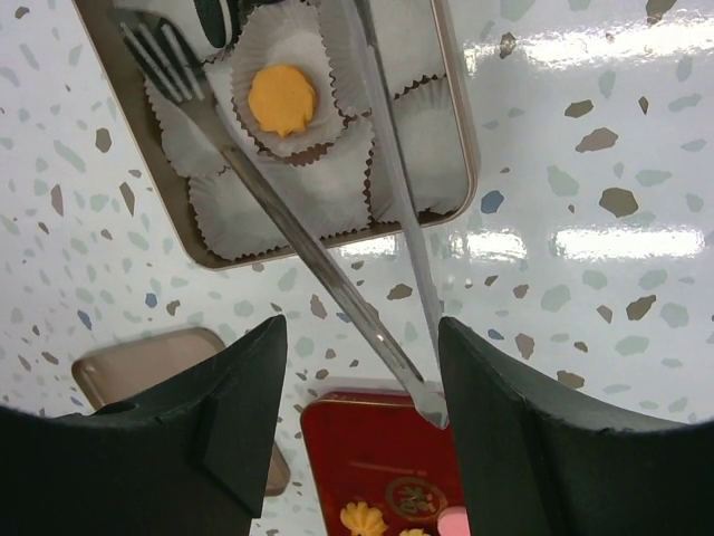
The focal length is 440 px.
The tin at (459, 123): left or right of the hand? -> Right
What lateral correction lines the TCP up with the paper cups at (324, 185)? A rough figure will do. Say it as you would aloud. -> Three centimetres to the left
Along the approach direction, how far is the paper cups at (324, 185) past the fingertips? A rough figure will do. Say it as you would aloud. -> Fifteen centimetres
